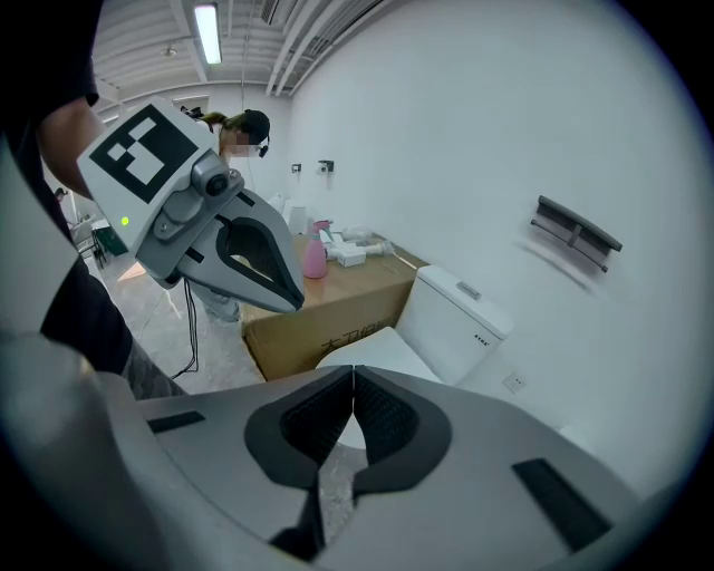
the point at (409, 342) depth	68.3 cm
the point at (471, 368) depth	46.4 cm
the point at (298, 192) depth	234.2 cm
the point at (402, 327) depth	71.9 cm
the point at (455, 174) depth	59.6 cm
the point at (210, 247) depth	10.0 cm
